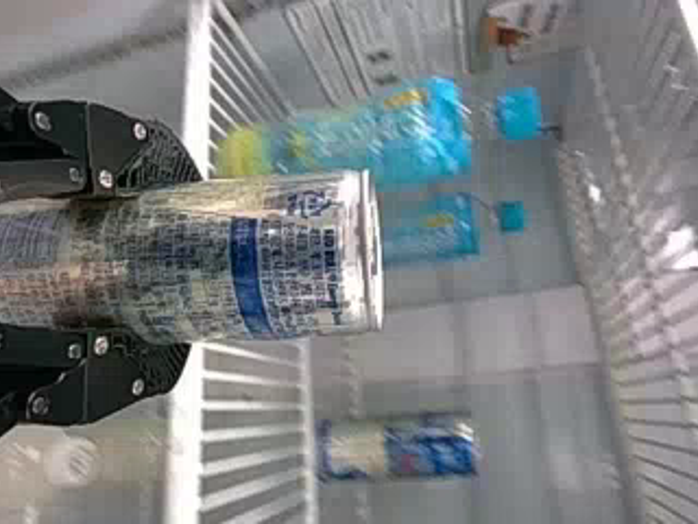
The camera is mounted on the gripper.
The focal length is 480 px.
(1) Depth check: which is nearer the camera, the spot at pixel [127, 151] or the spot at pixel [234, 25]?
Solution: The spot at pixel [127, 151]
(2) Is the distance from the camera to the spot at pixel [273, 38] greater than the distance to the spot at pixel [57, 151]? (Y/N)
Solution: Y
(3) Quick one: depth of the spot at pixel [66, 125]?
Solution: 0.124m
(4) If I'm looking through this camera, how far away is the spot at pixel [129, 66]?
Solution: 0.422m
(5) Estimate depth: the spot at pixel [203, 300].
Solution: 0.144m
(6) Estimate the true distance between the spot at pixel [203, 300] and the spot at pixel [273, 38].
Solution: 0.329m
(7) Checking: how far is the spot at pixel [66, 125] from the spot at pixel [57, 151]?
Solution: 0.007m
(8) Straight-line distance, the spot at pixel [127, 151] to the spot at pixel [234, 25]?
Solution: 0.273m
